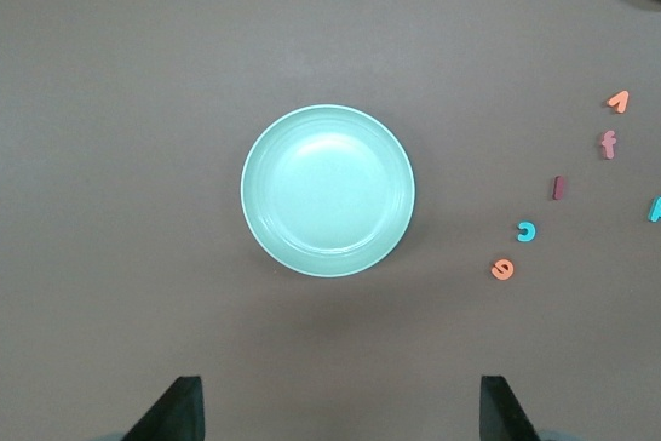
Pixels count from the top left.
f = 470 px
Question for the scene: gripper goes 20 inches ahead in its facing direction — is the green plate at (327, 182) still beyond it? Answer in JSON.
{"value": false}

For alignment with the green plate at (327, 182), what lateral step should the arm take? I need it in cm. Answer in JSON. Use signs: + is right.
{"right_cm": -4.4}

